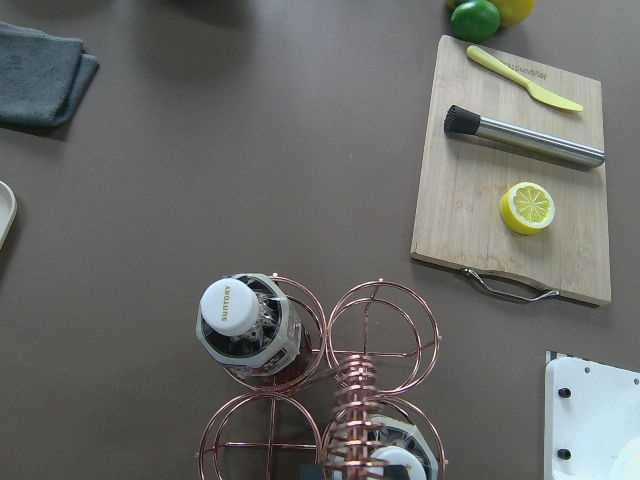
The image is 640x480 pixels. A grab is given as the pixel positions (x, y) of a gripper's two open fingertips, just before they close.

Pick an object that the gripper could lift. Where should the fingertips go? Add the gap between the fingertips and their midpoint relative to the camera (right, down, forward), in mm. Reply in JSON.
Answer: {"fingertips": [[500, 185], [545, 238]], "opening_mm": 81, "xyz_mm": [242, -37, 556]}

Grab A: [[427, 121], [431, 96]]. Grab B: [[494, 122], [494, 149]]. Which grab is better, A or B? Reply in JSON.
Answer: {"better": "B", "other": "misses"}

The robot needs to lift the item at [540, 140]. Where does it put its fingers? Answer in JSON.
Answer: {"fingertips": [[530, 126], [533, 165]]}

